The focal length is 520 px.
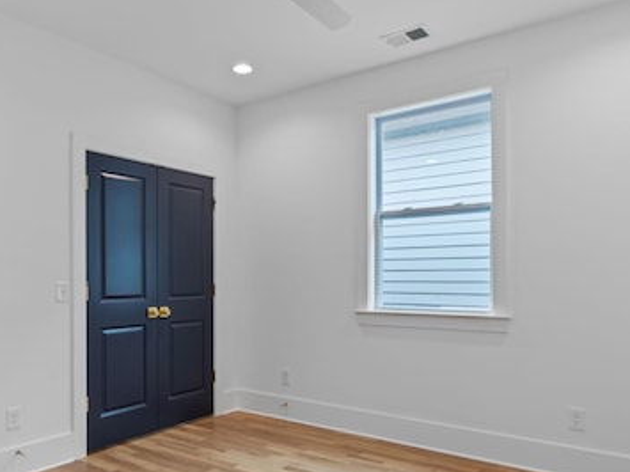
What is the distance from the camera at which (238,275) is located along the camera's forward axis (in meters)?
4.71

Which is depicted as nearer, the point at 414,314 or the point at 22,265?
the point at 22,265

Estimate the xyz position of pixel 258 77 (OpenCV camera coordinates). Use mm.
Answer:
(-464, -1231, 4229)

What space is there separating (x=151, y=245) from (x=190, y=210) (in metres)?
0.53

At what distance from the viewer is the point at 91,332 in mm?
3459

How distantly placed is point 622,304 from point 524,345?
58cm

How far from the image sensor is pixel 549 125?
341 cm

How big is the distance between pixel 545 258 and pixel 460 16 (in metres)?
1.56

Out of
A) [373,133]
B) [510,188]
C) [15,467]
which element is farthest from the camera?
[373,133]

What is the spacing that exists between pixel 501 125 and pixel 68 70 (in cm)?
286

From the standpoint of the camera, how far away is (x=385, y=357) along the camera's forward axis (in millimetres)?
3896

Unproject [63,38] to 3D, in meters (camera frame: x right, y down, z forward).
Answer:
(-1.67, -1.29, 3.46)

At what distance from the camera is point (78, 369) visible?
3337mm

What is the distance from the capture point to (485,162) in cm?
371

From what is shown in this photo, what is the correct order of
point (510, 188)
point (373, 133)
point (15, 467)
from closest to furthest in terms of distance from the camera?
point (15, 467) → point (510, 188) → point (373, 133)

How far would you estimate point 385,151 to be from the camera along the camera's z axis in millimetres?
4165

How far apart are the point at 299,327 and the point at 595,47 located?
9.07 feet

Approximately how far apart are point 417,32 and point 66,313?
293cm

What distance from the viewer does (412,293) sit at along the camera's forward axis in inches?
155

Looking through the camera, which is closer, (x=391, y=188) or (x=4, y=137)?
(x=4, y=137)

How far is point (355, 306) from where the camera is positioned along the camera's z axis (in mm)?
4070

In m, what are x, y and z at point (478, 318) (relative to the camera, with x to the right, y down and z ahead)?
(1.07, 0.56, 3.52)

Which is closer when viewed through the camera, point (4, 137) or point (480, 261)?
point (4, 137)
